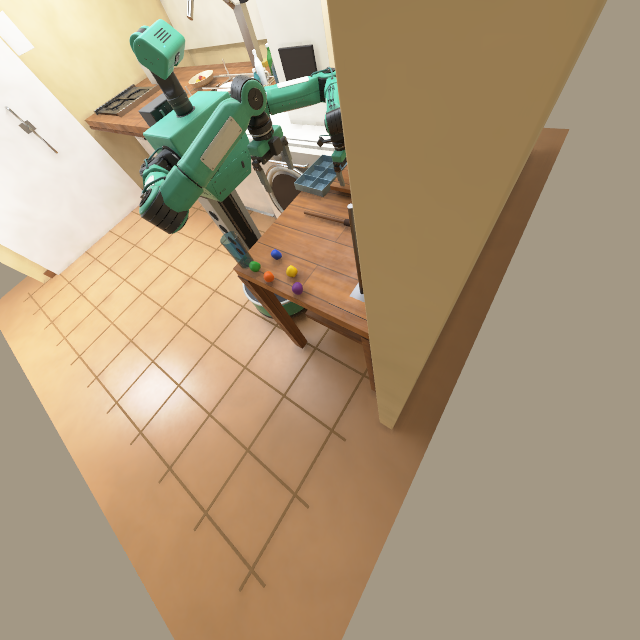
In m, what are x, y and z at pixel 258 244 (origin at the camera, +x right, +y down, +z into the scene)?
(-0.278, -0.342, 1.086)

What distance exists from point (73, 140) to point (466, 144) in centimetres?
433.0

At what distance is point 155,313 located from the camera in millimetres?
2331

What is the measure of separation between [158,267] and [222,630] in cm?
289.1

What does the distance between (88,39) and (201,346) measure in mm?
3575

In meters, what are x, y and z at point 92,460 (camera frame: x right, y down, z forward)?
(-1.674, 1.034, 1.766)

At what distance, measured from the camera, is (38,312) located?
2782mm

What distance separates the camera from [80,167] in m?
2.835

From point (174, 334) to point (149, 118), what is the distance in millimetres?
1631

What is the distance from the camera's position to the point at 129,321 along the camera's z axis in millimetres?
2363

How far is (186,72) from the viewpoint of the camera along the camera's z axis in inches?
106.36

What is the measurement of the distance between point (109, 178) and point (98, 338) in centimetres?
218.6

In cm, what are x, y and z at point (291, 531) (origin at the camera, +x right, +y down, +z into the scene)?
(-15.5, 115.0, 130.5)

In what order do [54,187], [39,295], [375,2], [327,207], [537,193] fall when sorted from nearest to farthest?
[375,2]
[327,207]
[537,193]
[54,187]
[39,295]

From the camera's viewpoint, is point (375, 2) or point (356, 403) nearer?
point (375, 2)

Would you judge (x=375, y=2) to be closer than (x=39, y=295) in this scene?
Yes

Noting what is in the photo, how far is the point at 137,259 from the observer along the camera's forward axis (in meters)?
2.821

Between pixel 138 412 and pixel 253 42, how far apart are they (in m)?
3.192

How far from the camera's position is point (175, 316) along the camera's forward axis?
224.6 cm

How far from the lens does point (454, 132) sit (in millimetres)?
94

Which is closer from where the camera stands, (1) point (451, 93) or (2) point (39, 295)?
(1) point (451, 93)

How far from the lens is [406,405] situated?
1461mm

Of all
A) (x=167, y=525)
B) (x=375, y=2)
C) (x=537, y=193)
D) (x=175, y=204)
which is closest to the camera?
(x=375, y=2)
